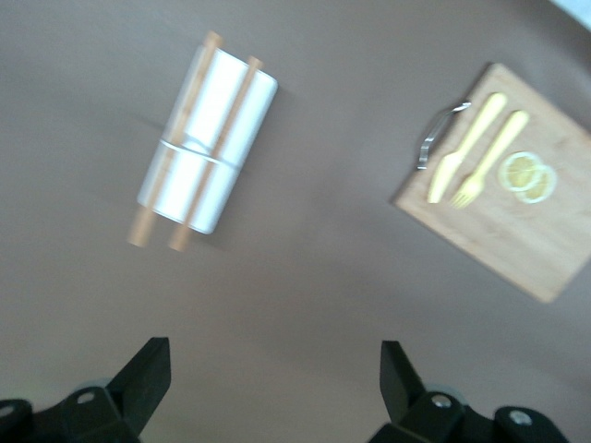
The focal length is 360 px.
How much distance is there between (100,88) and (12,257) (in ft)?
0.933

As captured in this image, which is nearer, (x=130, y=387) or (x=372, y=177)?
(x=130, y=387)

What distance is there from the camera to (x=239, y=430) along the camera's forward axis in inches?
25.36

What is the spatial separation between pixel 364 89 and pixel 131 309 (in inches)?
19.06

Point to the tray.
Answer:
(208, 138)

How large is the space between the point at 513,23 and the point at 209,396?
2.440 ft

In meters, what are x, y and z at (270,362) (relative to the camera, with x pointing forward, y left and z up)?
(0.609, 0.048, -0.233)

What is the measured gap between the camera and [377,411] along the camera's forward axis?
65.6 cm

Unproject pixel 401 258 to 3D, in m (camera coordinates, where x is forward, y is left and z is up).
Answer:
(0.574, -0.165, -0.054)

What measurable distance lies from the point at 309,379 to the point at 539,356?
1.391 feet

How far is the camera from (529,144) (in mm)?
528

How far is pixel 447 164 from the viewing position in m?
0.522

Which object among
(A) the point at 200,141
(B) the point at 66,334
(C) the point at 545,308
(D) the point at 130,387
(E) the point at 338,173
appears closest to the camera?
(D) the point at 130,387

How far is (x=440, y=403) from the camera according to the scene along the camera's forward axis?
0.337 ft

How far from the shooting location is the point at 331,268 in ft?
1.867

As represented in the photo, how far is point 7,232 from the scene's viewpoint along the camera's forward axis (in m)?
0.514

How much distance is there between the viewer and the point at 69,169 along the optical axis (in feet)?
1.629
